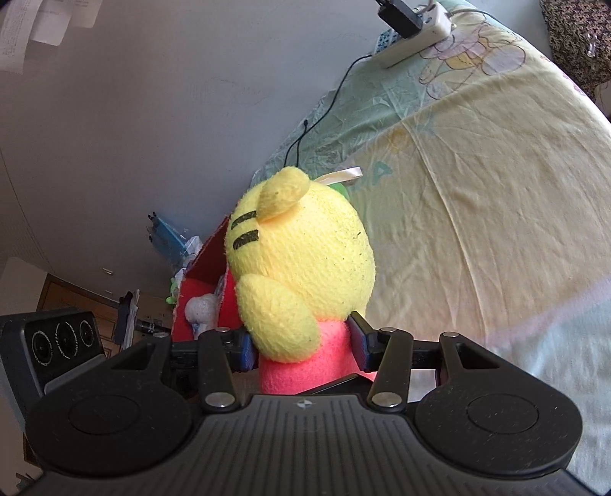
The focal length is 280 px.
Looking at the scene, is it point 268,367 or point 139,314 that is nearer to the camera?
point 268,367

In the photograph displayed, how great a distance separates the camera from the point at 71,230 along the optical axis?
1202 millimetres

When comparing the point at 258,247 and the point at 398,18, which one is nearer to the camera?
the point at 258,247

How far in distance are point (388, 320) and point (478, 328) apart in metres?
0.097

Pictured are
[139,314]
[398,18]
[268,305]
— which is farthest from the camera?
[139,314]

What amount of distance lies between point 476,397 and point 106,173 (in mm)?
1182

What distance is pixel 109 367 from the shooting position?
58mm

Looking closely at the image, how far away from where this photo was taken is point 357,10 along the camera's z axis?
1.419 feet

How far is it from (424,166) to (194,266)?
1.459 feet

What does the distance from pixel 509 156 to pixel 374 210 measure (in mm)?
178

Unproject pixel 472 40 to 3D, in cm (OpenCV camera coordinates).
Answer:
(23.1, -28.7, 26.5)

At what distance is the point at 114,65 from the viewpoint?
1.655 ft

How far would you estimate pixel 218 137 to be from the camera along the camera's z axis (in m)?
0.753

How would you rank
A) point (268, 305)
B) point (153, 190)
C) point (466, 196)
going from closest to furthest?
1. point (268, 305)
2. point (466, 196)
3. point (153, 190)

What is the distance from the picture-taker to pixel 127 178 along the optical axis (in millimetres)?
889

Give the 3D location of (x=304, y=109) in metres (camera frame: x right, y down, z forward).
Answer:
(-0.005, -0.352, 0.668)

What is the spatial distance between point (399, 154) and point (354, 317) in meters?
0.277

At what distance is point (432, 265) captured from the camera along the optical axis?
0.800ft

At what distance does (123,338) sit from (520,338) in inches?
66.56

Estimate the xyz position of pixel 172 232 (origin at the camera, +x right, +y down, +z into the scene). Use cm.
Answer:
(-53.9, -5.9, 105.6)

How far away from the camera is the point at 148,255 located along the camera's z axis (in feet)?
4.584

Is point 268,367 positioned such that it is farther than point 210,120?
No

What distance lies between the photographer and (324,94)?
24.63 inches
